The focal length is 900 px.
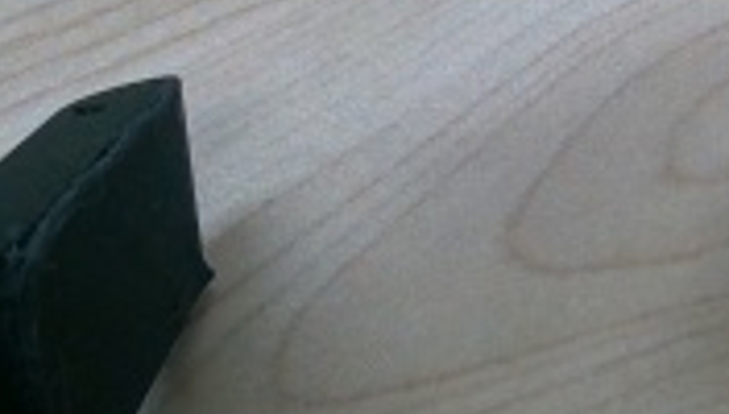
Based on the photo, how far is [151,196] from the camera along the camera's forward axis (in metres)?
0.087

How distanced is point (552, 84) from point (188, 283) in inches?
1.94

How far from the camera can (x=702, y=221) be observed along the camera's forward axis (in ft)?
0.334

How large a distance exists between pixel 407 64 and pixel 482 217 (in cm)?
2.3

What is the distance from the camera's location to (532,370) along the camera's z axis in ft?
0.321

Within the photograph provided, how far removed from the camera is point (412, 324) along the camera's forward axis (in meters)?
0.101

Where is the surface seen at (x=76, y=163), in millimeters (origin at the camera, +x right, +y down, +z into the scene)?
(-24, -4, 79)

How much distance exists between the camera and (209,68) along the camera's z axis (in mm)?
115

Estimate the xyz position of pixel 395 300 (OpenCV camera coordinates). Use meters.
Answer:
(0.004, 0.010, 0.102)

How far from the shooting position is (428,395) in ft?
0.322

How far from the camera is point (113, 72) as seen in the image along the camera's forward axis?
0.116 meters

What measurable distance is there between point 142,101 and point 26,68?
36 millimetres

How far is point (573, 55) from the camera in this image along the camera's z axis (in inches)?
4.39

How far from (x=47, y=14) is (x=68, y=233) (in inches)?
2.23

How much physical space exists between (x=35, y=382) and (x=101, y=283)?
1.1 cm

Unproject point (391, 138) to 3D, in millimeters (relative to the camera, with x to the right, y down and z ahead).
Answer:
(4, -8, 110)

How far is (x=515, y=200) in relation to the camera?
105 mm

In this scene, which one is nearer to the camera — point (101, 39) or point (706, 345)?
point (706, 345)

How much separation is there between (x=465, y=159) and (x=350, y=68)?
1.9 centimetres
